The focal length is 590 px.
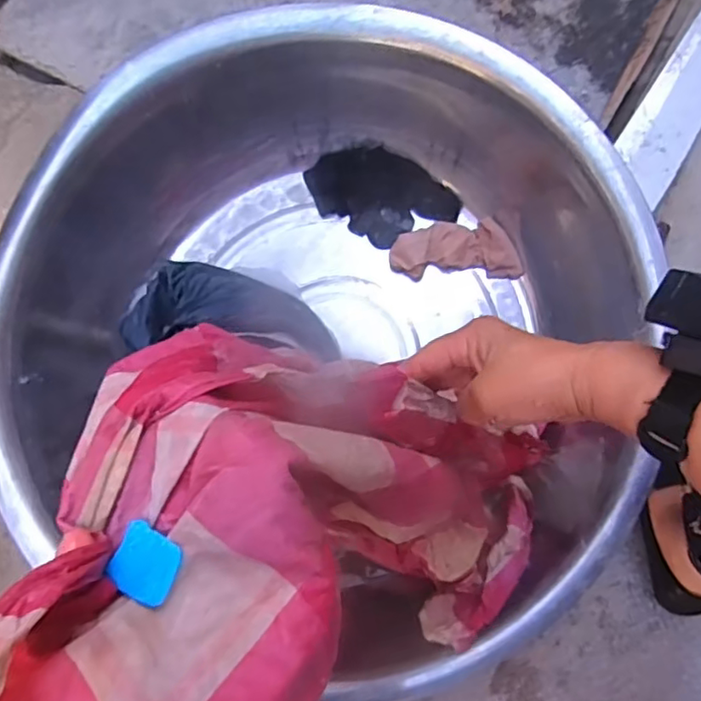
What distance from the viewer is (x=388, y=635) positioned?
750 millimetres

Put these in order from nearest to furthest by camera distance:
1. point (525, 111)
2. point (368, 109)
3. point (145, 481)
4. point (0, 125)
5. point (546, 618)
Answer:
point (145, 481), point (546, 618), point (525, 111), point (368, 109), point (0, 125)

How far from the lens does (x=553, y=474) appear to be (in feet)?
2.23

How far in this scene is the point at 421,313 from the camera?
0.74 metres

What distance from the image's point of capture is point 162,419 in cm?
25.5

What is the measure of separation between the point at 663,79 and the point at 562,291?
319mm

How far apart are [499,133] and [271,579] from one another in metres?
0.56

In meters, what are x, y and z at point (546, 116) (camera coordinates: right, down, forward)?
(0.195, -0.230, 0.592)

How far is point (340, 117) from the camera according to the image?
72.1cm

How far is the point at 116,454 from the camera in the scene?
253mm

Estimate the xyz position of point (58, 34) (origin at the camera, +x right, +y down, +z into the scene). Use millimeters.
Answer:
(-414, -449, 917)

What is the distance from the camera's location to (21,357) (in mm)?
629

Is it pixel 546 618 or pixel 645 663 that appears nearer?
pixel 546 618

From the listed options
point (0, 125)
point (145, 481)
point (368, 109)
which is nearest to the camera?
point (145, 481)

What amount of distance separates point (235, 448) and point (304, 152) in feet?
1.91

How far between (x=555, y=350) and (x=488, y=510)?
237mm

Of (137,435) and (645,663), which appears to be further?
(645,663)

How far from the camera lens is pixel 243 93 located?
0.68 metres

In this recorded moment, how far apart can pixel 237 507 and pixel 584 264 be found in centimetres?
52.5

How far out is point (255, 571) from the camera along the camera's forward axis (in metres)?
0.25

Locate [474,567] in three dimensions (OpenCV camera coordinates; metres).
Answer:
(0.112, 0.197, 0.518)

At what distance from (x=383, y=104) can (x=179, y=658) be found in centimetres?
62.5
